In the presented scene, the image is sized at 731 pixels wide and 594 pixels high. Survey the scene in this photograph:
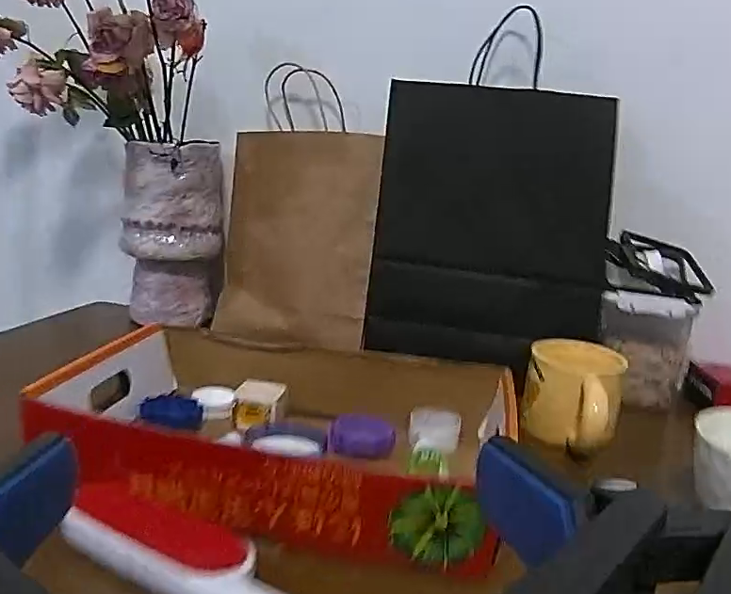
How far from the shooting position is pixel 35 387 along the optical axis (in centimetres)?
44.8

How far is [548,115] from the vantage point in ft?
2.30

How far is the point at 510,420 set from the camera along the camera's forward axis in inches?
19.01

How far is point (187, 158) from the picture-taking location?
0.83 meters

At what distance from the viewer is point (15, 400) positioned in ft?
1.96

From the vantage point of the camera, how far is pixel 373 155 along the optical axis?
81.2 cm

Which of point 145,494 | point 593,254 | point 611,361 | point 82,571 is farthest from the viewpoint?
point 593,254

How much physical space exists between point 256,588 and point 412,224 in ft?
1.60

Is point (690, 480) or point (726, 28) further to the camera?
point (726, 28)

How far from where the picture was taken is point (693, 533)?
0.09 m

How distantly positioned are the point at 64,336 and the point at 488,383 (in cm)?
51.4

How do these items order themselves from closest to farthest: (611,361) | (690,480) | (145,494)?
1. (145,494)
2. (690,480)
3. (611,361)

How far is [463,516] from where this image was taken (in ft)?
1.30

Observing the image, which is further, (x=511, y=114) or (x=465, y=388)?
(x=511, y=114)

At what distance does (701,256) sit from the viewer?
0.78 meters

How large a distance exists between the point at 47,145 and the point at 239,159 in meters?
0.36

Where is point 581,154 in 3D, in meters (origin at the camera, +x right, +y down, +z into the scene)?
(0.227, -0.145, 0.696)

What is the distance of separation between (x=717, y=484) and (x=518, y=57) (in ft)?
1.79

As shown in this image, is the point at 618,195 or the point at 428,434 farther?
the point at 618,195

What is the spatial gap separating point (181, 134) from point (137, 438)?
23.92 inches

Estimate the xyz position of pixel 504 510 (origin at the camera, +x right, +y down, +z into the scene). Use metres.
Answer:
(0.025, 0.038, 0.120)

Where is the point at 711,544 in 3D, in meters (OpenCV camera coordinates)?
(0.049, 0.034, 0.084)

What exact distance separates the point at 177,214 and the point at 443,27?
40.2 centimetres
